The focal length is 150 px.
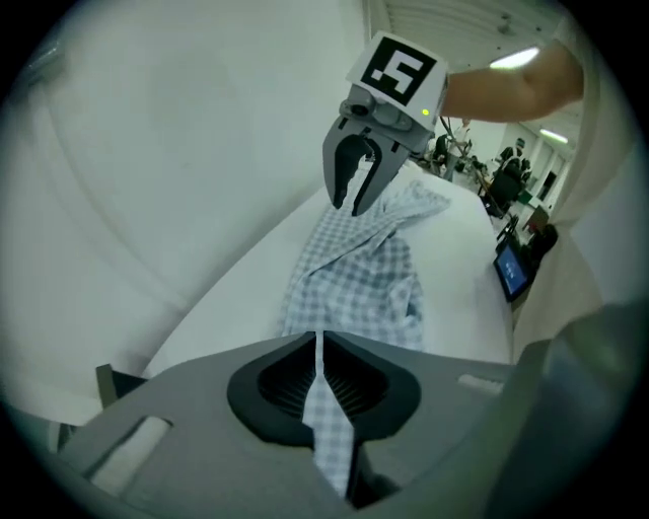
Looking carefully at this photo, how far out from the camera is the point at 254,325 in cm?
22.6

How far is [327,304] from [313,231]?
0.18 meters

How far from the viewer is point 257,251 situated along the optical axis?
33.0 cm

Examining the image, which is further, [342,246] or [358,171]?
[358,171]

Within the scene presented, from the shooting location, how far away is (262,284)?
27.6 centimetres

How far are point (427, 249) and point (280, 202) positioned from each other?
1.532 feet

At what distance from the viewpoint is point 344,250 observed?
0.31 m

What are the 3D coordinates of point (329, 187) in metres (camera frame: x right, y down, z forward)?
(0.010, -0.094, 0.193)

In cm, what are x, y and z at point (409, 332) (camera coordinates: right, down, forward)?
(13.1, 11.4, 19.9)

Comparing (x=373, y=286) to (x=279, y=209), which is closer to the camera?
(x=373, y=286)

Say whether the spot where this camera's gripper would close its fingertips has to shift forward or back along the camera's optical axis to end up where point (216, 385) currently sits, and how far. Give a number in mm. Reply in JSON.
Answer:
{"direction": "back", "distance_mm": 71}

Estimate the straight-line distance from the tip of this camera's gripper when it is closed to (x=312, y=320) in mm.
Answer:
127

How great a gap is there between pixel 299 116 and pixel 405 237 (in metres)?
0.55

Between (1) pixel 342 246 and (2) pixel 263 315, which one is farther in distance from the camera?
(1) pixel 342 246

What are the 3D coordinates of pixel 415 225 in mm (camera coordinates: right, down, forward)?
(238, -82, 352)

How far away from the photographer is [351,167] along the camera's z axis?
0.622ft

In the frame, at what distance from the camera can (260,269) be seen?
299 millimetres

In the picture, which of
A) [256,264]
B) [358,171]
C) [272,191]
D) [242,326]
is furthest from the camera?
[358,171]

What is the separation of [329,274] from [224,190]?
11.81 inches

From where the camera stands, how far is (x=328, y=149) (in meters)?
0.17

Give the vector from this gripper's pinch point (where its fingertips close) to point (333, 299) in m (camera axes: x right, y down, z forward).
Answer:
(0.011, 0.016, 0.137)

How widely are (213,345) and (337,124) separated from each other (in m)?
0.37

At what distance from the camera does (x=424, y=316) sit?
0.711 feet

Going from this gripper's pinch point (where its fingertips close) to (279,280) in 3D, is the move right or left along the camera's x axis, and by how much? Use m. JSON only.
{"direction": "left", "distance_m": 0.088}

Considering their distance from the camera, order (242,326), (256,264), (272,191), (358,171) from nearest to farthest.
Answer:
(242,326)
(256,264)
(272,191)
(358,171)

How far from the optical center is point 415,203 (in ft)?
1.35

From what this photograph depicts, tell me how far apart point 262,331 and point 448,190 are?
2.500ft
